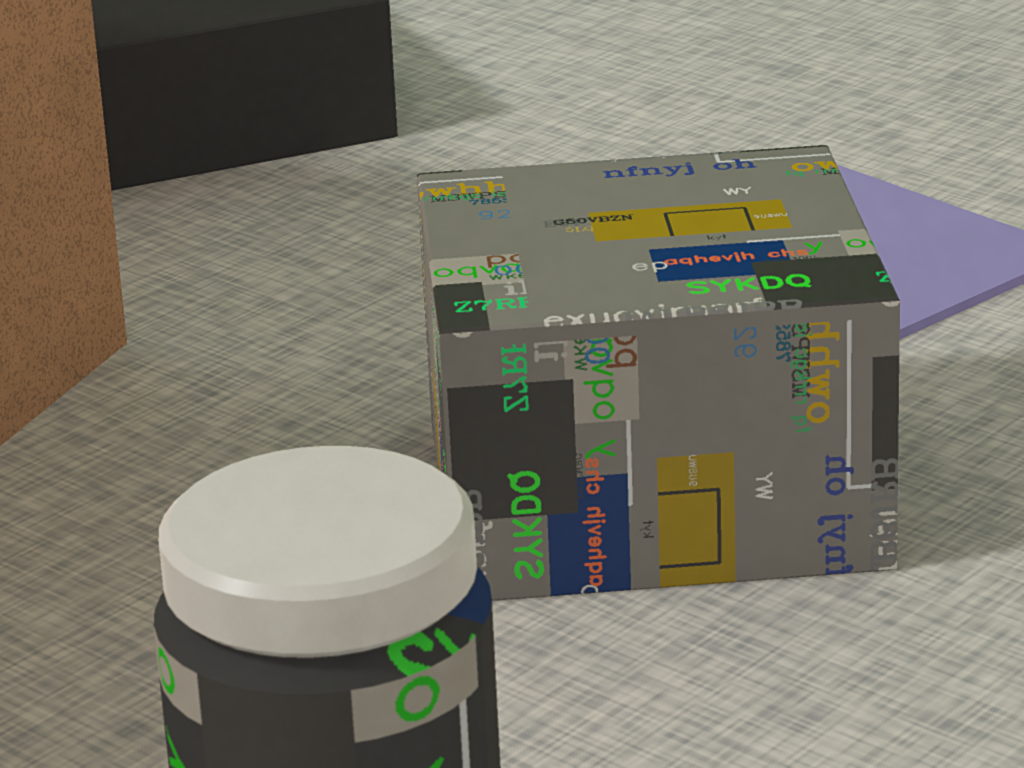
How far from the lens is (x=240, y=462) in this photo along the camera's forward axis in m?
0.614

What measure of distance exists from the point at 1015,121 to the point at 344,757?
0.531 meters

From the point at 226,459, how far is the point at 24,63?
11.9 cm

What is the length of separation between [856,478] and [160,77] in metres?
0.340

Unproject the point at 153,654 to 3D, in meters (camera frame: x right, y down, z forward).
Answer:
(-0.086, 0.065, 0.759)

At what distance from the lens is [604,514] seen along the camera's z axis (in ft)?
2.514

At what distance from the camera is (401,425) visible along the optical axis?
34.01 inches

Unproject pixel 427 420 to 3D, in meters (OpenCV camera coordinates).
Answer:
(-0.023, 0.010, 0.866)

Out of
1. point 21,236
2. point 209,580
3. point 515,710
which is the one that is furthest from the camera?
point 21,236

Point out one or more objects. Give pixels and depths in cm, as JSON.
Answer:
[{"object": "box", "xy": [662, 370], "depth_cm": 75.1}]

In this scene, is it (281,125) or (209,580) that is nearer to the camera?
(209,580)

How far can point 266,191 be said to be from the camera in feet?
3.347

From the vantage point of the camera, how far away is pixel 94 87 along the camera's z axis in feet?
2.895

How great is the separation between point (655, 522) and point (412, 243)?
0.232 m

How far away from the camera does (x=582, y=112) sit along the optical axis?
42.20 inches

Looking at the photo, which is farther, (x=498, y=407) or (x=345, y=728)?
(x=498, y=407)

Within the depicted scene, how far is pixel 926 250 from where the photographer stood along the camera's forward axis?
948mm

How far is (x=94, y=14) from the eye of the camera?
1.034m
